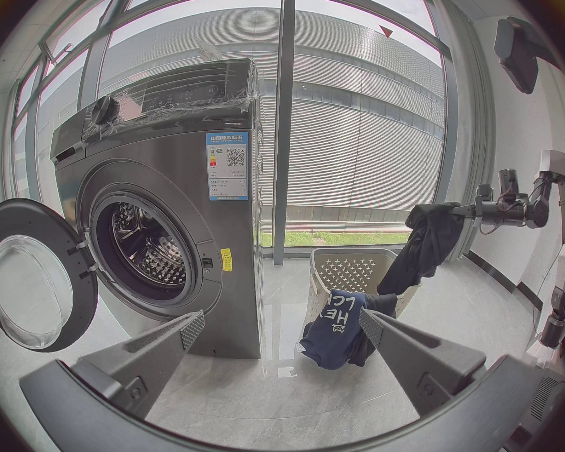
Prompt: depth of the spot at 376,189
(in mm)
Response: 1119

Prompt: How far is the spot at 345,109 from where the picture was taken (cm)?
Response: 87.2

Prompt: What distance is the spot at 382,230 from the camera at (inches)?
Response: 51.0

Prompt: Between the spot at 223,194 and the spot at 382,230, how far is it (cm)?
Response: 141.7

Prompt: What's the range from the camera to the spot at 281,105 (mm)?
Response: 723

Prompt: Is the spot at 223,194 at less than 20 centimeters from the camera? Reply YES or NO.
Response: NO

